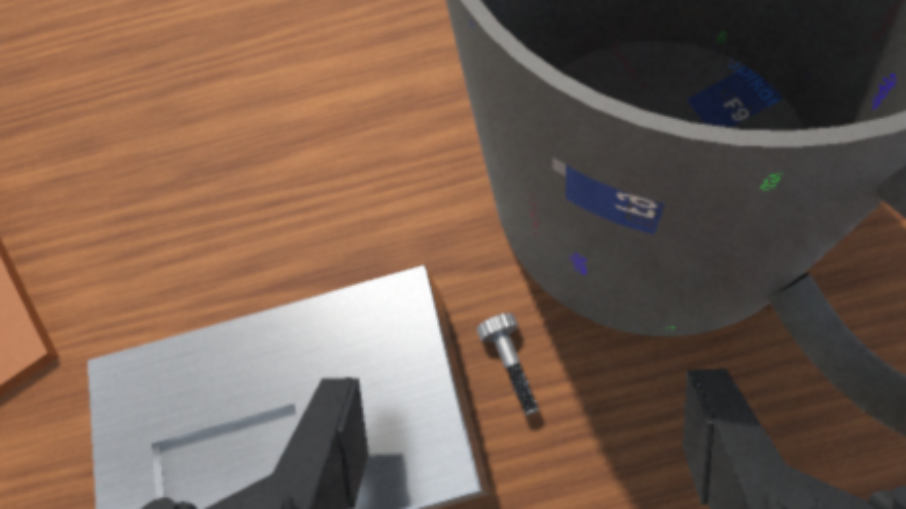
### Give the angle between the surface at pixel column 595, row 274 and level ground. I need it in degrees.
89

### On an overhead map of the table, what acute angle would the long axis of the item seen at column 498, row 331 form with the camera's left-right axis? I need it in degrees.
69

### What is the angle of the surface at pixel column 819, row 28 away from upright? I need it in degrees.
1

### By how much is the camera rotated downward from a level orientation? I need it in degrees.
70

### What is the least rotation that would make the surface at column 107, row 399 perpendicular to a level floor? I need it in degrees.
90

